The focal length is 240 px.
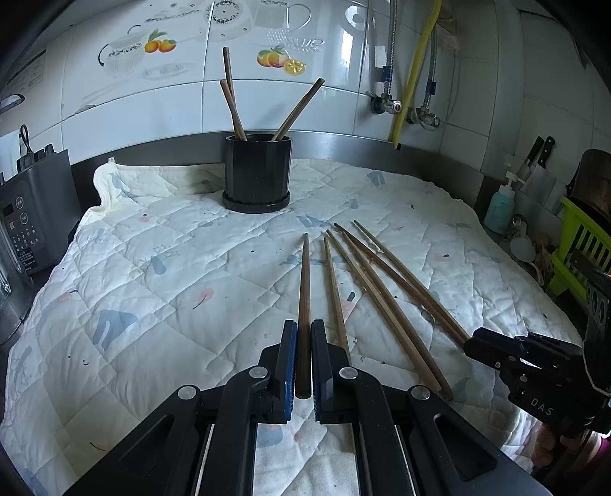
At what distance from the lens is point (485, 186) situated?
1.518 ft

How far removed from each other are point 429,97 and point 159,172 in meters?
0.644

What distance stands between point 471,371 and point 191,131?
0.548 m

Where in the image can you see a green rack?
(581, 248)

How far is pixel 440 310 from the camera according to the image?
204 millimetres

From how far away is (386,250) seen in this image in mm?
287

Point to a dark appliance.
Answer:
(23, 221)

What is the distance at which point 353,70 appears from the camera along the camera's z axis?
381 millimetres

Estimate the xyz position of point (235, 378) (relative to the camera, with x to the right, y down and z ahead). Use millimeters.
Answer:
(-25, 41, 75)

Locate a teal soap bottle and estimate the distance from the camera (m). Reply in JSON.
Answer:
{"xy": [500, 206], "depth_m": 0.416}

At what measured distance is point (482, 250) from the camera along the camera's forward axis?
33.1 cm

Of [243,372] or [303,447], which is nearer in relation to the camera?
[243,372]

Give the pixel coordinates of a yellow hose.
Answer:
(416, 65)

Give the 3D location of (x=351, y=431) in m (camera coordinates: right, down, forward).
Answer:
(0.029, 0.104, 0.118)

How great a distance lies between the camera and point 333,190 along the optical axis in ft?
1.498

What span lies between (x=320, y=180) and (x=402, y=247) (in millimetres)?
243

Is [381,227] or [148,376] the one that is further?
[381,227]

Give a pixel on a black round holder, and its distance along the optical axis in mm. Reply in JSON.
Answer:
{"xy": [257, 174], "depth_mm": 315}

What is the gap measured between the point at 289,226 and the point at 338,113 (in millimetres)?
324

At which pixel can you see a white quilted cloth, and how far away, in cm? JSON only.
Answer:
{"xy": [172, 267], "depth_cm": 22.4}

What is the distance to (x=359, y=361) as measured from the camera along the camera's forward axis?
16.2cm

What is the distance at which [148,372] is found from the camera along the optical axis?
0.129m

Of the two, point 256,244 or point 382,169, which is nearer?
point 256,244
